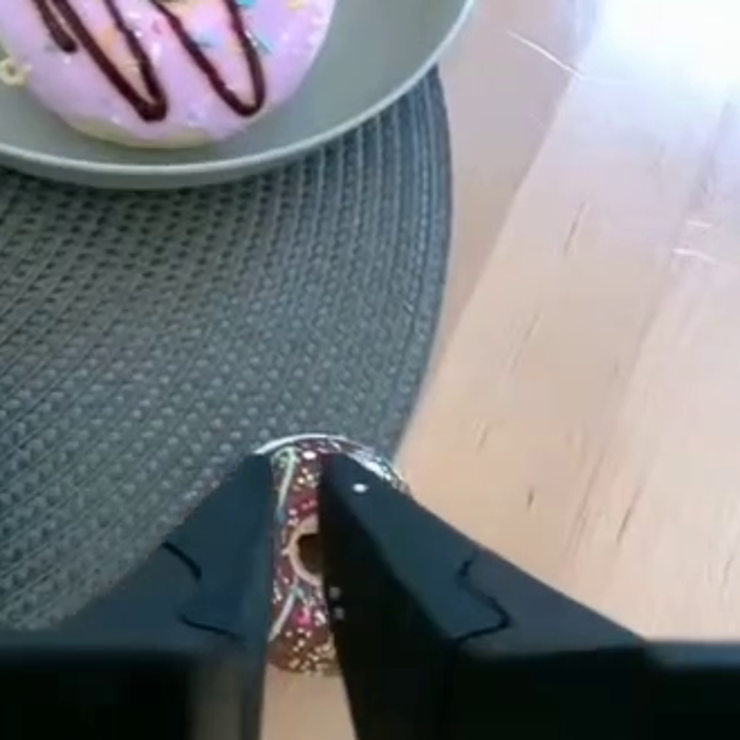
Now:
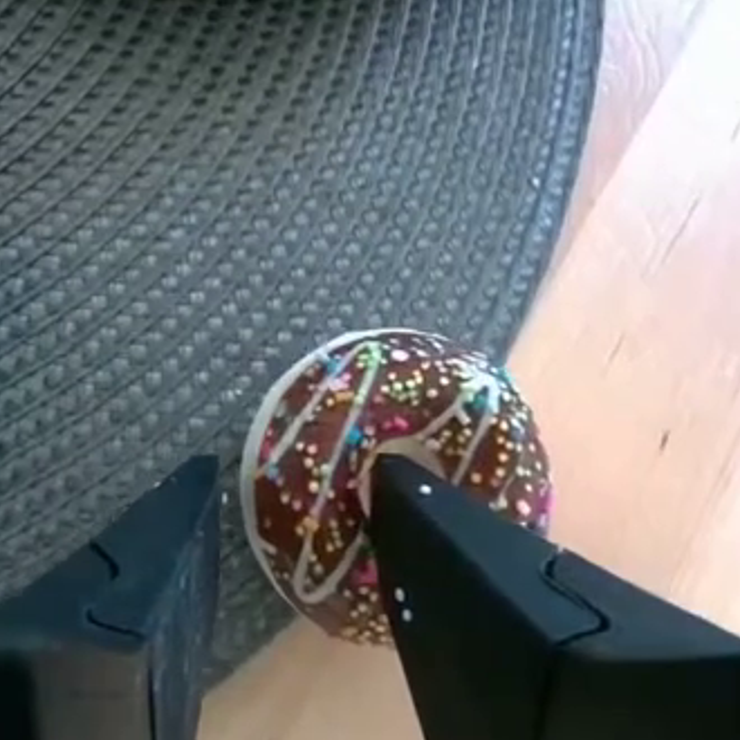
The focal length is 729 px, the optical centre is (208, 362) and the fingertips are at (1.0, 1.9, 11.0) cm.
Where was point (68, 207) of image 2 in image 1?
[55, 364]
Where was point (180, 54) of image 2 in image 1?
[131, 240]
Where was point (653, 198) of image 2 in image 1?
[505, 311]
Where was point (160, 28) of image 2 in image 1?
[114, 221]
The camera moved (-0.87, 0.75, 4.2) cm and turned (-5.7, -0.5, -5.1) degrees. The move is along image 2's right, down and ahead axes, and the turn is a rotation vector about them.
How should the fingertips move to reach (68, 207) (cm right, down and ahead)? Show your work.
Match in image 1: (55, 364)
Lens distortion: small
Corrected for the turn = (55, 364) rotated by (5.7, 0.5, 5.1) degrees = (64, 278)
Shift in y = 278 - 207 = 71 px
Pixels from centre = 278 - 362 = -84 px
Depth = (focal length · move down - pixels from centre · move ahead) / shift = (729 · 0.75 - (-84) · 4.2) / 71 = (546.75 - (-352.8)) / 71 = 899.55 / 71 = 12.7 cm
Right of the camera = (x - centre x) · depth / focal length = (68 - 208) · 12.7 / 729 = -2.4 cm
Down from the camera = (y - centre y) · depth / focal length = (207 - 362) · 12.7 / 729 = -2.7 cm
Offset = (right, down, depth) - fingertips = (-2.4, -2.7, 12.7) - (1.0, 1.9, 11.0) = (-3.4, -4.6, 1.7) cm
Would closing now pinch that exact spot? no
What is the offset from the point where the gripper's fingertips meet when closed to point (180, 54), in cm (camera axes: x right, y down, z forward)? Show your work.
Match in image 1: (131, 240)
Lens distortion: small
Corrected for the turn = (131, 240) rotated by (5.7, 0.5, 5.1) degrees = (150, 158)
Shift in y = 158 - 54 = 104 px
Pixels from centre = 158 - 362 = -204 px
Depth = (focal length · move down - pixels from centre · move ahead) / shift = (729 · 0.75 - (-204) · 4.2) / 104 = (546.75 - (-856.8)) / 104 = 1403.55 / 104 = 13.5 cm
Right of the camera = (x - centre x) · depth / focal length = (180 - 208) · 13.5 / 729 = -0.5 cm
Down from the camera = (y - centre y) · depth / focal length = (54 - 362) · 13.5 / 729 = -5.7 cm
Offset = (right, down, depth) - fingertips = (-0.5, -5.7, 13.5) - (1.0, 1.9, 11.0) = (-1.5, -7.6, 2.5) cm
Would closing now pinch that exact spot? no
